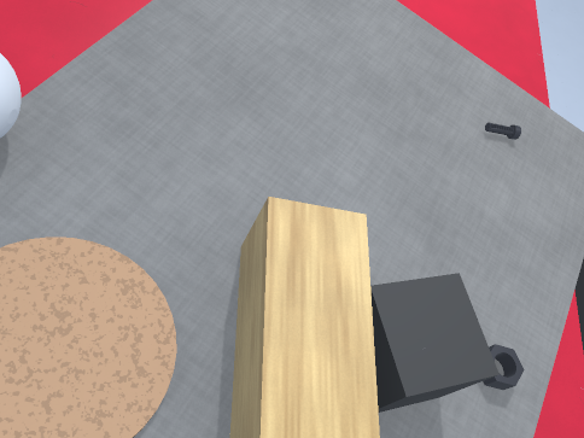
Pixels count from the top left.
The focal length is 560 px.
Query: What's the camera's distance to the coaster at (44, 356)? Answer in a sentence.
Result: The coaster at (44, 356) lies at roughly 218 millimetres from the camera.
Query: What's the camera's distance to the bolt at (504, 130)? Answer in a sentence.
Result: The bolt at (504, 130) lies at roughly 371 millimetres from the camera.
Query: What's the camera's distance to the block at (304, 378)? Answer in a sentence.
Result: The block at (304, 378) lies at roughly 201 millimetres from the camera.
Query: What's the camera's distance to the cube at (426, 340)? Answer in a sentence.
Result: The cube at (426, 340) lies at roughly 227 millimetres from the camera.
